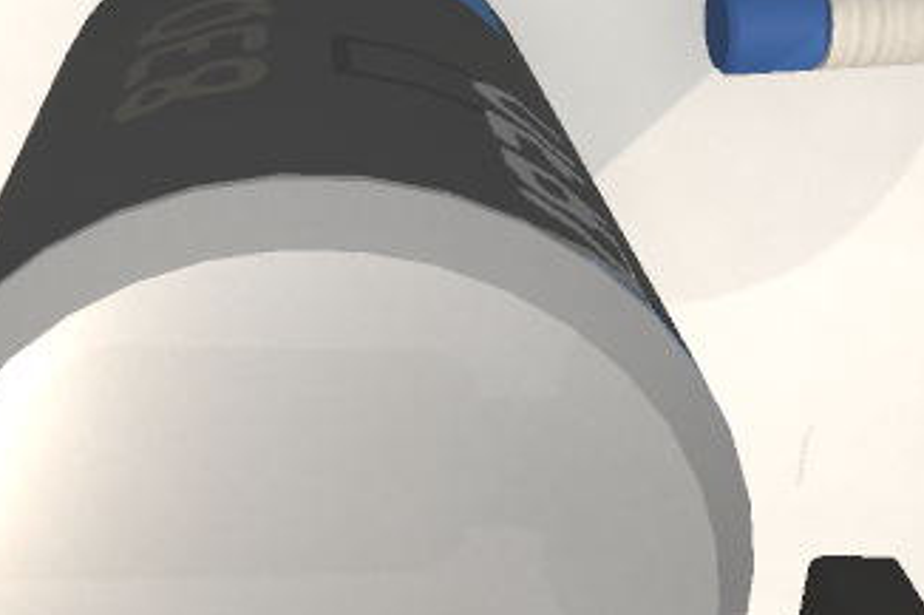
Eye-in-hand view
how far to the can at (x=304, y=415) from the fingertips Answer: 16 mm
